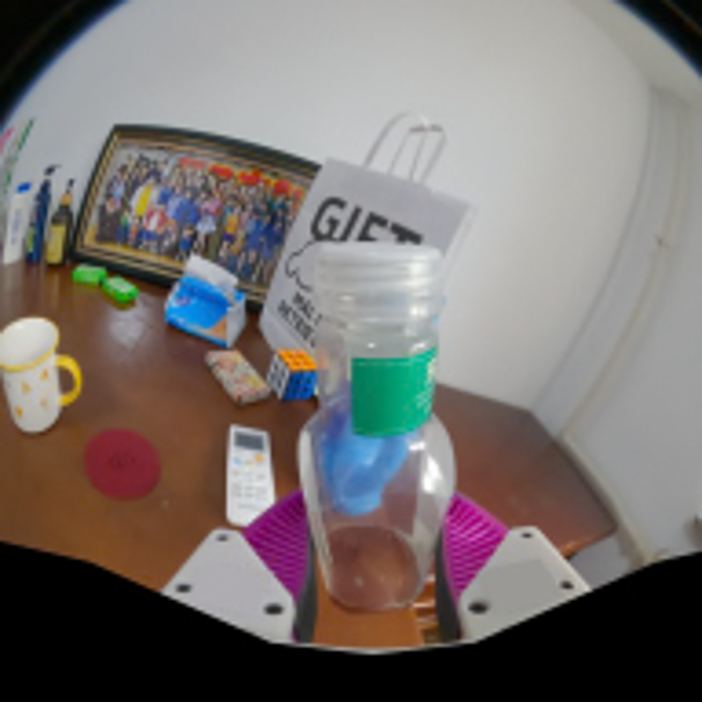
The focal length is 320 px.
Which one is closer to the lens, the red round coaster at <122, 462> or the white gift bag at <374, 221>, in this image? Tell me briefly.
It's the red round coaster.
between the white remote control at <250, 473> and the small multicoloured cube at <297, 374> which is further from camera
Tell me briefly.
The small multicoloured cube is the farther one.
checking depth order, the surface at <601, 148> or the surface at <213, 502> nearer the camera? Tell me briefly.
That's the surface at <213, 502>.
